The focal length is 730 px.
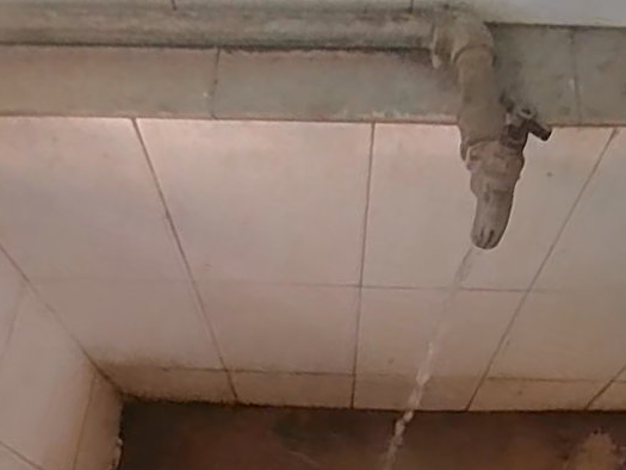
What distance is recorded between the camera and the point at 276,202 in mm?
719

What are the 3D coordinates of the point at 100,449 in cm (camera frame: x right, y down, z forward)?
(-32.6, 33.1, 112.3)

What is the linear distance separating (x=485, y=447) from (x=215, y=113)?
0.82 meters

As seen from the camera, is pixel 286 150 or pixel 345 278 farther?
pixel 345 278

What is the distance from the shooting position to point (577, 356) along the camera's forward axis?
39.91 inches

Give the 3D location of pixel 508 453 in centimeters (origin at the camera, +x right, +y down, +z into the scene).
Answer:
(32.3, 36.0, 117.7)

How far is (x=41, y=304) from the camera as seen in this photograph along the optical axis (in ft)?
2.90

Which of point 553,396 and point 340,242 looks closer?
point 340,242

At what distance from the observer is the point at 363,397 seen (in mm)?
1196

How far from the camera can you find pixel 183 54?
0.63 metres

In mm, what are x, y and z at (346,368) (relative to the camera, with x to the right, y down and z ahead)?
(51, 198, 1077)

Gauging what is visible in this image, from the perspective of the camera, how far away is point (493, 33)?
1.998 ft

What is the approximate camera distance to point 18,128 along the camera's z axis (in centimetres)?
63.0

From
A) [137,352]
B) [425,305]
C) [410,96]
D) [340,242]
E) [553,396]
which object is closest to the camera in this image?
[410,96]

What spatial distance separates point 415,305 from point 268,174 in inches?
11.85

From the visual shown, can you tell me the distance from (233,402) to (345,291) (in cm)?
42.5

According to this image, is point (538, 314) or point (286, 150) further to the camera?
point (538, 314)

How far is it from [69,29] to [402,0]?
27.6 centimetres

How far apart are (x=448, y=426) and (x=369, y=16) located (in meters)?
0.81

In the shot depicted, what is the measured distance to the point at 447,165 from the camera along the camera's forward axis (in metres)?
0.64

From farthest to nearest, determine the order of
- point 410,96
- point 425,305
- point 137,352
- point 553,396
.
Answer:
point 553,396
point 137,352
point 425,305
point 410,96

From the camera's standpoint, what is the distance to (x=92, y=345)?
0.98 metres

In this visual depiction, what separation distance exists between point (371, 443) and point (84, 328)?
0.52 metres
